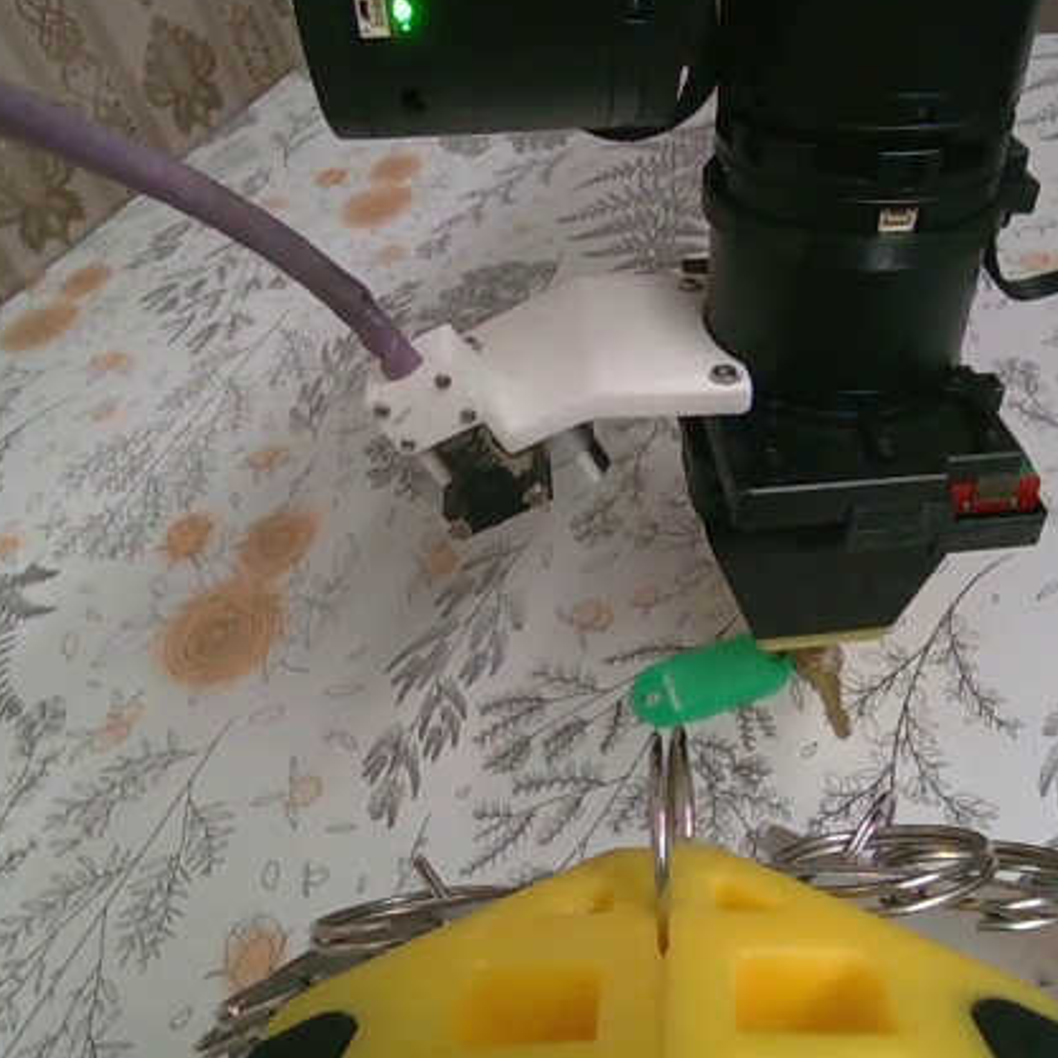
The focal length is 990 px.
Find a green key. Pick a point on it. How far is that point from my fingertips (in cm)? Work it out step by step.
Where the fingertips would meet: pixel (661, 896), depth ≈ 9.4 cm
Green key: pixel (721, 678), depth ≈ 28.3 cm
Ahead = object depth − fingertip depth = 28.3 − 9.4 = 18.9 cm
Right of the fingertips ≈ 2.1 cm
Down from the fingertips ≈ 0.7 cm
Distance = √(ahead² + right² + down²) = √(18.9² + 2.1² + 0.7²) = 19.0 cm
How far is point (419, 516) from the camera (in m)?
0.362
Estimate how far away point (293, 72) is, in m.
0.686
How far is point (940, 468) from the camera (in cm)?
19.1
